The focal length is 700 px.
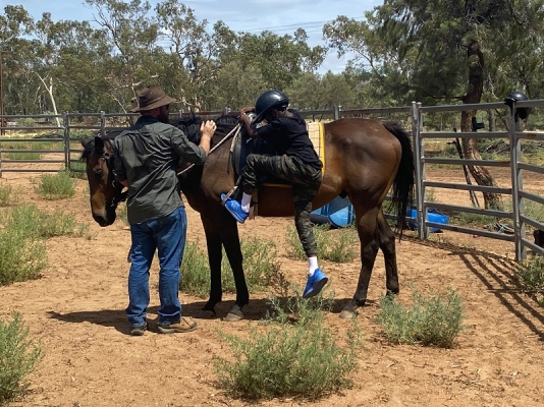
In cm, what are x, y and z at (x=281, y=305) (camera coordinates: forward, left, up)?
(635, -8, -92)

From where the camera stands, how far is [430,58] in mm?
17079

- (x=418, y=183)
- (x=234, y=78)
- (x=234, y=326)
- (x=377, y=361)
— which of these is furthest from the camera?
(x=234, y=78)

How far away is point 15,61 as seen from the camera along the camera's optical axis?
62.3 meters

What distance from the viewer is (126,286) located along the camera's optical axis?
7280mm

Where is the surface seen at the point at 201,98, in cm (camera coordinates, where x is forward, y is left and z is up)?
(5467, 557, 829)

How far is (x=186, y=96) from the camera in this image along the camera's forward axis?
172ft

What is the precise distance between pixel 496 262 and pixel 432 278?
1.17 metres

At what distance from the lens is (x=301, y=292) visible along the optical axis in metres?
6.70

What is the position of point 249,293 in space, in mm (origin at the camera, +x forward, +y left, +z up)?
(6795, 224, -871)

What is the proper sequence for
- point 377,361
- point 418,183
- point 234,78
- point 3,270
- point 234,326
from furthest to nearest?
point 234,78 > point 418,183 > point 3,270 > point 234,326 > point 377,361

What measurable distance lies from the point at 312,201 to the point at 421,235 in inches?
167

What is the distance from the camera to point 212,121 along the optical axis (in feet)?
19.6

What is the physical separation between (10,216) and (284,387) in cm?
860

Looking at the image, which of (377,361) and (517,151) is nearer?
(377,361)

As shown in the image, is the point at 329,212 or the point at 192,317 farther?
the point at 329,212

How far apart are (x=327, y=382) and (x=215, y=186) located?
2.29m

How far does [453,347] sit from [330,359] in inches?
56.3

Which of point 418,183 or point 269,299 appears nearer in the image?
point 269,299

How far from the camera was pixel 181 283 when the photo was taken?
23.4 feet

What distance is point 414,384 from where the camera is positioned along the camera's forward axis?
4.43m

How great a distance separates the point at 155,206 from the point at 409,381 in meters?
2.25

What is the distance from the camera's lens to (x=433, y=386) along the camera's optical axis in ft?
14.5
